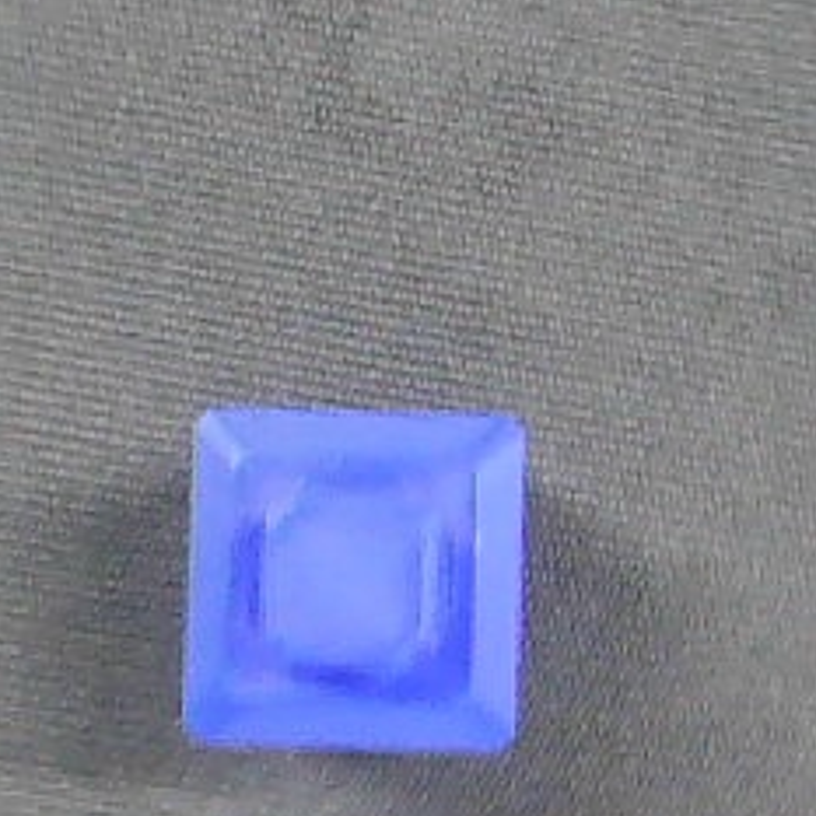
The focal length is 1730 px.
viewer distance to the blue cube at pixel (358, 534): 8.5 inches
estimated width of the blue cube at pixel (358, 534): 1.8 inches
